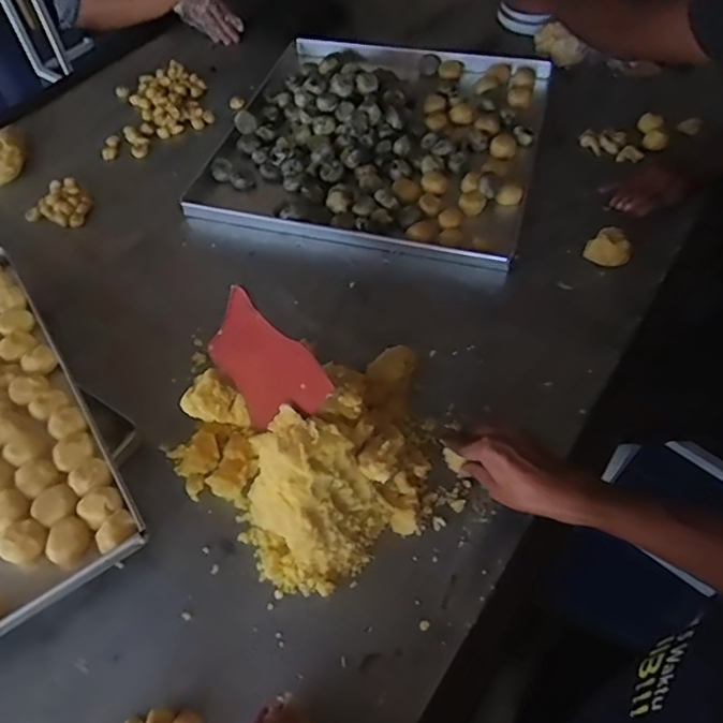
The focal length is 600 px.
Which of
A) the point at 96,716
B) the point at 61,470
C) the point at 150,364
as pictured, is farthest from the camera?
the point at 150,364

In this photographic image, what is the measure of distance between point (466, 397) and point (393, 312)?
165mm

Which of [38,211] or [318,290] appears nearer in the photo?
[318,290]

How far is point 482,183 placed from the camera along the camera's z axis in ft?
2.851

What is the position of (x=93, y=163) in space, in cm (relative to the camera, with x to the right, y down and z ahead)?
(-44.9, -33.2, 99.9)

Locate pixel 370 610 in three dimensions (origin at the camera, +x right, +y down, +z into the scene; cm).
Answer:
(0.9, 23.6, 56.5)

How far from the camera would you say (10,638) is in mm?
559

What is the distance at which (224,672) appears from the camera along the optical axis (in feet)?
1.774

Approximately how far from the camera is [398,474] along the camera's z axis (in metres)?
0.621

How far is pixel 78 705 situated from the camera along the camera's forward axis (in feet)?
1.734

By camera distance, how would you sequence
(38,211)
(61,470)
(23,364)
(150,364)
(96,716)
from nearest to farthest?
(96,716) → (61,470) → (23,364) → (150,364) → (38,211)

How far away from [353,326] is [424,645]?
1.270ft

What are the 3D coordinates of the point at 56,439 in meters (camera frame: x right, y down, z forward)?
(-0.326, 0.083, 0.636)

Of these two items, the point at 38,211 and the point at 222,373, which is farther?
the point at 38,211

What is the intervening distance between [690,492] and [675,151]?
776 millimetres

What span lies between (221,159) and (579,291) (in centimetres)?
58.8

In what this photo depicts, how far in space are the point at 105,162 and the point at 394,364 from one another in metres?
0.650

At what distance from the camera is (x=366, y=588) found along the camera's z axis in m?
0.579

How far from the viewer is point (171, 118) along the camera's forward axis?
41.64 inches

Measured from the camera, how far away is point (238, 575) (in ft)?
1.948

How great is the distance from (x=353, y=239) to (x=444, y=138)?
0.852 feet

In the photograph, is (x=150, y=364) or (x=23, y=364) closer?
(x=23, y=364)

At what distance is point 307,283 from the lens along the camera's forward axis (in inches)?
32.14
